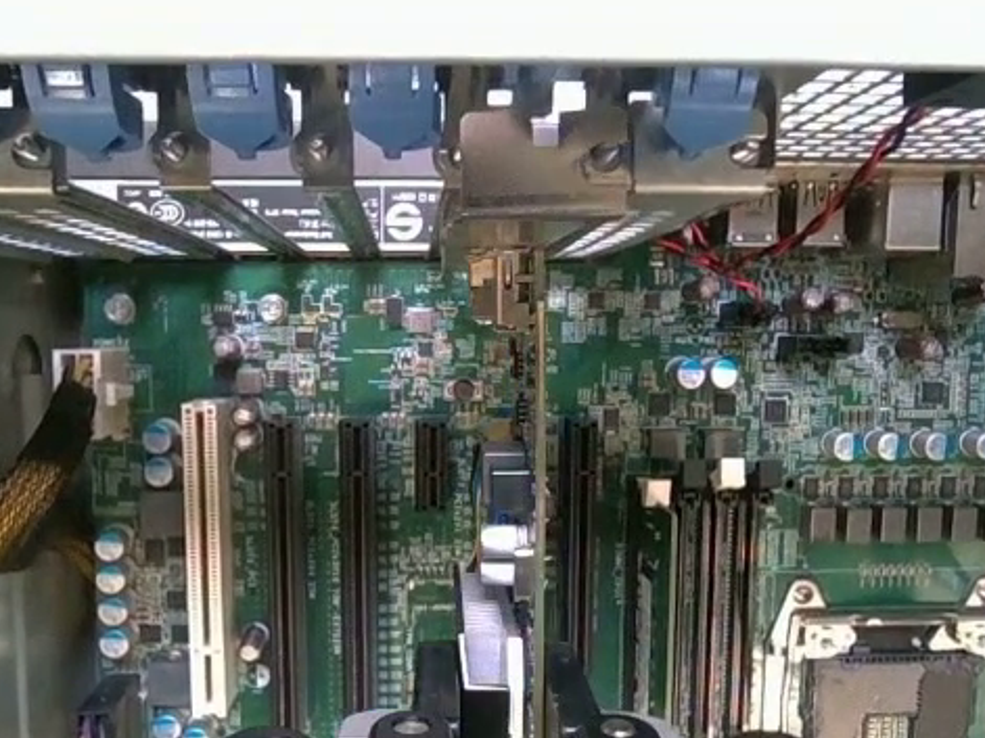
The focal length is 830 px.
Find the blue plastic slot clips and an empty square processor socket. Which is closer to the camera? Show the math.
Blue plastic slot clips: at (237, 107), depth ≈ 10.3 cm
Empty square processor socket: at (885, 690), depth ≈ 23.9 cm
Comparison: 10.3 < 23.9
Closer: blue plastic slot clips
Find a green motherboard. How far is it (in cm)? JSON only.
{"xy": [749, 356], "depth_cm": 23.1}
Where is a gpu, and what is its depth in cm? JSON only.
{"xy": [513, 534], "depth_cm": 14.6}
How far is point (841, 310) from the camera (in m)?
0.218
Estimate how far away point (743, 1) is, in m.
0.075
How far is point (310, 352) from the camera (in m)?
0.227
